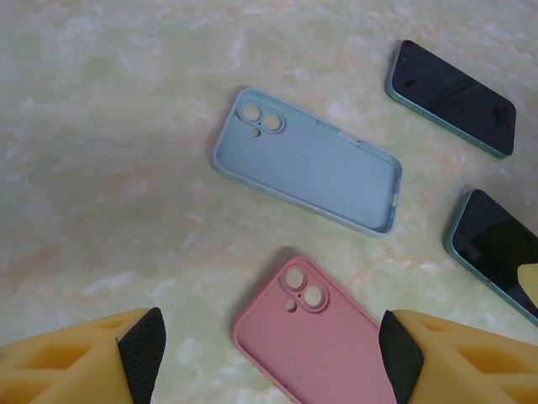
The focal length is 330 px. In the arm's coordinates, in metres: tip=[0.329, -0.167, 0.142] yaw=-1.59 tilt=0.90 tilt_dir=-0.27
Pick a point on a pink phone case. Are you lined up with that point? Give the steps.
Pink phone case: at (315, 337)
Going straight down, the gripper lands at: (214, 313)
Gap right in the image ≈ 0.068 m
Gap up in the image ≈ -0.014 m
Image right, in the arm's axes = (cos(yaw), sin(yaw)) = (cos(-1.59), sin(-1.59)) = (-0.019, -1.000)
Image up, in the arm's axes = (-sin(yaw), cos(yaw)) = (1.000, -0.019)
Move = gap right × image right + gap up × image up = 0.068 × (-0.019, -1.000) + (-0.014) × (1.000, -0.019) = (-0.015, -0.068) m
Goal = tip + move = (0.329, -0.167) + (-0.015, -0.068) = (0.314, -0.235) m
Distance to move = √((-0.015)² + (-0.068)²) = 0.070 m
Lined up (within 0.02 m)? 0.070 ≥ 0.02, so no
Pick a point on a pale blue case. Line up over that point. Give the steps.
Pale blue case: at (307, 160)
Going straight down, the gripper lands at: (214, 313)
Gap right in the image ≈ 0.063 m
Gap up in the image ≈ 0.115 m
Image right, in the arm's axes = (cos(yaw), sin(yaw)) = (cos(-1.59), sin(-1.59)) = (-0.019, -1.000)
Image up, in the arm's axes = (-sin(yaw), cos(yaw)) = (1.000, -0.019)
Move = gap right × image right + gap up × image up = 0.063 × (-0.019, -1.000) + 0.115 × (1.000, -0.019) = (0.114, -0.065) m
Goal = tip + move = (0.329, -0.167) + (0.114, -0.065) = (0.443, -0.232) m
Distance to move = √(0.114² + (-0.065)²) = 0.131 m
Already lined up (within 0.02 m)? 0.131 ≥ 0.02, so no
